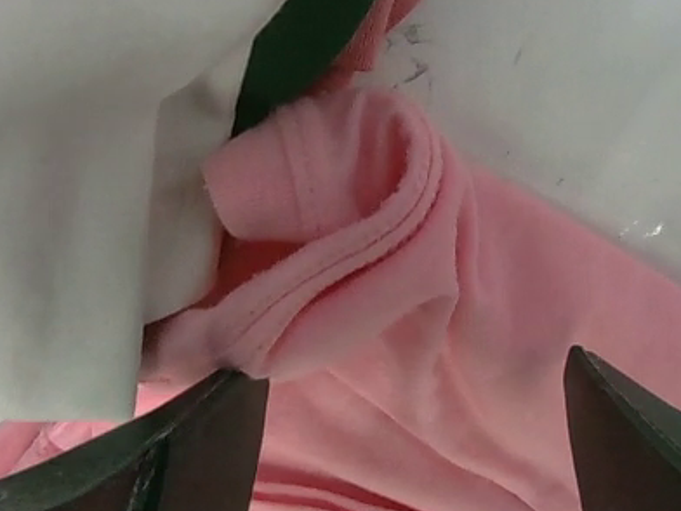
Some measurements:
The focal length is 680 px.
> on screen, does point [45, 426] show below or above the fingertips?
below
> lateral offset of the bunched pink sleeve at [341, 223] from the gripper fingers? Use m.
left 0.013
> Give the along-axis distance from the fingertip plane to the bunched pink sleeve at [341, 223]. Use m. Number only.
0.007
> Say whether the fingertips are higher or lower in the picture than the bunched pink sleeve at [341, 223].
lower
